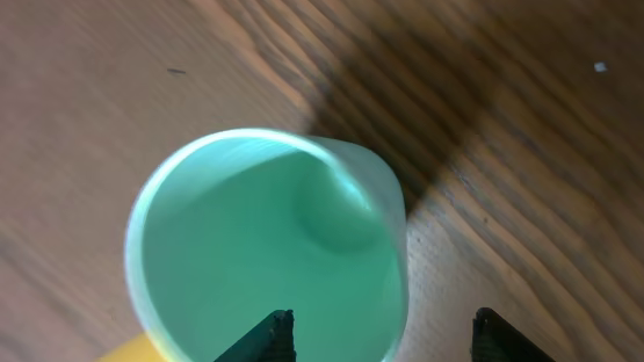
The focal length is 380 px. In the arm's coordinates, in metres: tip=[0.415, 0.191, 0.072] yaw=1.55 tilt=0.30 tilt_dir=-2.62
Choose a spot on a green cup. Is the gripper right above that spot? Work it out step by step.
Green cup: pixel (267, 229)
Spot straight below the gripper: (400, 232)
Gap right in the image ≈ -0.052 m
Gap up in the image ≈ 0.007 m
Image right, in the arm's axes = (cos(yaw), sin(yaw)) = (cos(1.55), sin(1.55)) = (0.021, 1.000)
Image up, in the arm's axes = (-sin(yaw), cos(yaw)) = (-1.000, 0.021)
Move = gap right * image right + gap up * image up = -0.052 * (0.021, 1.000) + 0.007 * (-1.000, 0.021) = (-0.008, -0.052) m
New position = tip + move = (0.415, 0.191) + (-0.008, -0.052) = (0.407, 0.139) m
Length of the move = sqrt((-0.008)^2 + (-0.052)^2) = 0.053 m
Lined up (within 0.02 m)? 0.053 >= 0.02, so no
